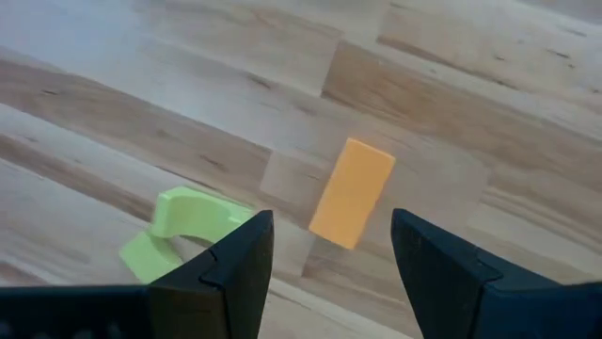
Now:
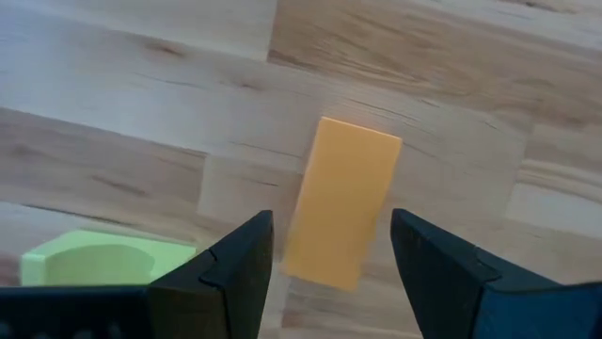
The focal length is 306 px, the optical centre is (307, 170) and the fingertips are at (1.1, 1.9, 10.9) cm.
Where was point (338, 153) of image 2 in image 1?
[355, 161]
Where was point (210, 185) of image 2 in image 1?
[271, 171]
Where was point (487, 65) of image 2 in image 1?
[468, 119]
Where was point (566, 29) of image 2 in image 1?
[526, 103]
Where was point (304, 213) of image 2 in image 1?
[328, 198]
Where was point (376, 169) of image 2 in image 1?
[376, 176]
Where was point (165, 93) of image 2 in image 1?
[254, 109]
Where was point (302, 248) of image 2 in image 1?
[324, 216]
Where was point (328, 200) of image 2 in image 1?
[345, 189]
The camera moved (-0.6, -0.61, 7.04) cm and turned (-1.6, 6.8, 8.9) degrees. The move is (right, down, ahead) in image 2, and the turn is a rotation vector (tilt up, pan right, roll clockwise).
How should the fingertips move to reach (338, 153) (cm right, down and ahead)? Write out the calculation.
Same point in image 1: (355, 161)
Lens distortion: small
Corrected for the turn = (355, 161) rotated by (1.6, -6.8, -8.9) degrees = (316, 148)
Shift in x = 316 - 338 = -22 px
Pixels from centre = 316 - 307 = 9 px
Depth = (focal length * move right - pixels from centre * move ahead) / shift = (306 * (-0.6) - 9 * 7.04) / (-22) = (-183.6 - 63.36) / (-22) = -246.96 / (-22) = 11.2 cm
Right of the camera = (x - centre x) * depth / focal length = (338 - 307) * 11.2 / 306 = 1.1 cm
Down from the camera = (y - centre y) * depth / focal length = (153 - 170) * 11.2 / 306 = -0.6 cm
From the fingertips = (right, down, depth) - fingertips = (1.1, -0.6, 11.2) - (1.1, 1.9, 10.9) = (0.0, -2.5, 0.3) cm
Between the fingers? no
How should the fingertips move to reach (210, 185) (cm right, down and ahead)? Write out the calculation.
Same point in image 1: (271, 171)
Lens distortion: small
Corrected for the turn = (271, 171) rotated by (1.6, -6.8, -8.9) degrees = (234, 171)
Shift in x = 234 - 210 = 24 px
Pixels from centre = 234 - 307 = -73 px
Depth = (focal length * move right - pixels from centre * move ahead) / shift = (306 * (-0.6) - (-73) * 7.04) / 24 = (-183.6 - (-513.92)) / 24 = 330.32 / 24 = 13.8 cm
Right of the camera = (x - centre x) * depth / focal length = (210 - 307) * 13.8 / 306 = -4.4 cm
Down from the camera = (y - centre y) * depth / focal length = (185 - 170) * 13.8 / 306 = 0.7 cm
From the fingertips = (right, down, depth) - fingertips = (-4.4, 0.7, 13.8) - (1.1, 1.9, 10.9) = (-5.5, -1.2, 2.9) cm
Between the fingers? no
